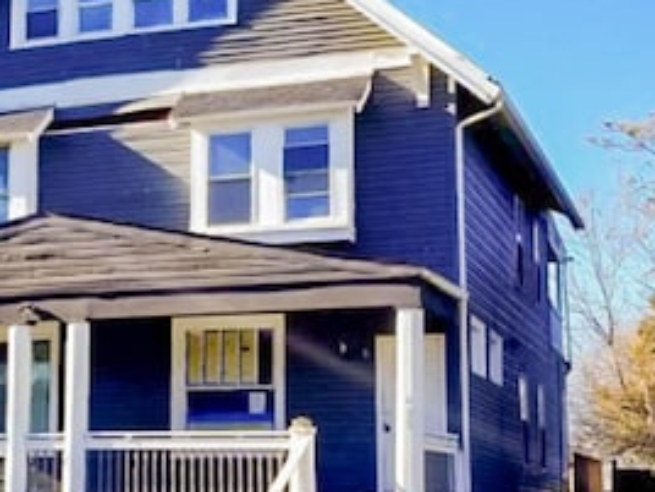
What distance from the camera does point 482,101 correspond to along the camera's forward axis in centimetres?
1867

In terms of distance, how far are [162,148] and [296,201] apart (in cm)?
216

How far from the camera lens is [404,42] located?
18909mm

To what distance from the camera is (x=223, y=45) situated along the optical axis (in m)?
19.7

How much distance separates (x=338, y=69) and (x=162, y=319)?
4.07 metres

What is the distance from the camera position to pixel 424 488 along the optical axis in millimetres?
16922

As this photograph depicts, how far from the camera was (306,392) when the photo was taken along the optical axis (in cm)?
1866

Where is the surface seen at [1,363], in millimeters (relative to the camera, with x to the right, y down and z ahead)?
(-4578, 1652, 19853)

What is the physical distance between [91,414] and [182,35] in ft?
17.7

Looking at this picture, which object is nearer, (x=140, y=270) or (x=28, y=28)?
(x=140, y=270)

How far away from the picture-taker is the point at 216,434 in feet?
55.4

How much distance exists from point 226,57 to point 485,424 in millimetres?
6332

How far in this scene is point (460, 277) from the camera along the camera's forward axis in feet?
61.0

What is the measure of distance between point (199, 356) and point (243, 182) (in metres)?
2.39

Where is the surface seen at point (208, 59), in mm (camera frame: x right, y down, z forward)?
(-1635, -2566, 19770)

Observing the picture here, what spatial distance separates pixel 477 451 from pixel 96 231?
20.5 ft

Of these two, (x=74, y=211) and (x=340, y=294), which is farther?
(x=74, y=211)

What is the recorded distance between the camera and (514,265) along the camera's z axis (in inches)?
916

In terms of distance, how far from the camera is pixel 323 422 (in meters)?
18.5

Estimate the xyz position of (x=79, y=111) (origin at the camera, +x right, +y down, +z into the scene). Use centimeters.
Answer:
(-352, -192, 2019)
